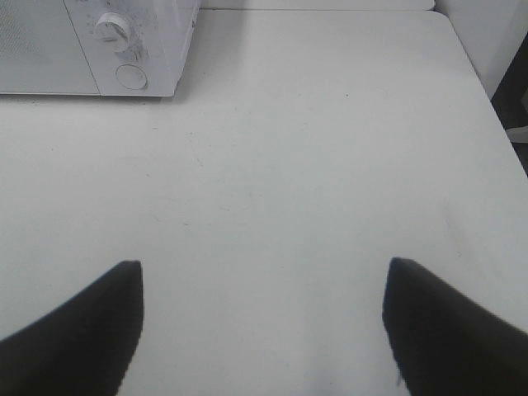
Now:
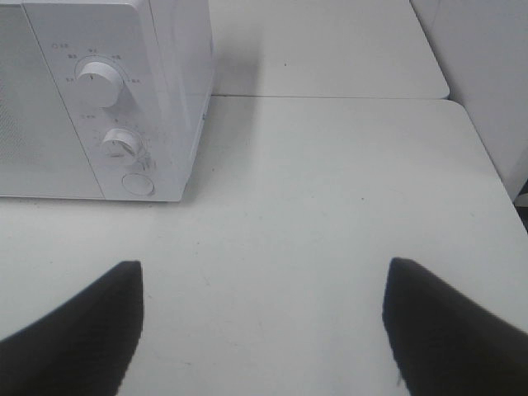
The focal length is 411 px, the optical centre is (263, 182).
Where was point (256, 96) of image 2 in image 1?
[245, 9]
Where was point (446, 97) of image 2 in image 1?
[432, 9]
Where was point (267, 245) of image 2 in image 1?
[256, 134]
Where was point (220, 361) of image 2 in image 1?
[214, 223]
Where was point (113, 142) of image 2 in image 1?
[106, 24]
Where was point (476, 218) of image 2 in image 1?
[453, 109]
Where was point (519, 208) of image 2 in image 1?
[496, 109]
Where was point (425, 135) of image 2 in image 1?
[409, 42]
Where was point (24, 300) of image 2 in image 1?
[29, 180]
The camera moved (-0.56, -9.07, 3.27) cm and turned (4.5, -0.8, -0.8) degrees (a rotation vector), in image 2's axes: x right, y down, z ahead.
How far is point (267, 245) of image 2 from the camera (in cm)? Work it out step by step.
Match in image 1: (256, 134)
Lens distortion: small
Without the rotation = (256, 134) rotated by (-4.5, 0.8, 0.8) degrees = (262, 166)
Disparity in y = 166 - 245 = -79 px
Pixels from centre = 166 - 182 = -16 px
Depth = (focal length * move down - pixels from centre * move ahead) / disparity = (411 * (-9.07) - (-16) * 3.27) / (-79) = (-3727.77 - (-52.32)) / (-79) = -3675.45 / (-79) = 46.5 cm
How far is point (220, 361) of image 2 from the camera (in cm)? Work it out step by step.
Match in image 1: (214, 223)
Lens distortion: small
Without the rotation = (214, 223) rotated by (-4.5, 0.8, 0.8) degrees = (219, 255)
Disparity in y = 255 - 361 = -106 px
Pixels from centre = 255 - 182 = 73 px
Depth = (focal length * move down - pixels from centre * move ahead) / disparity = (411 * (-9.07) - 73 * 3.27) / (-106) = (-3727.77 - 238.71) / (-106) = -3966.48 / (-106) = 37.4 cm
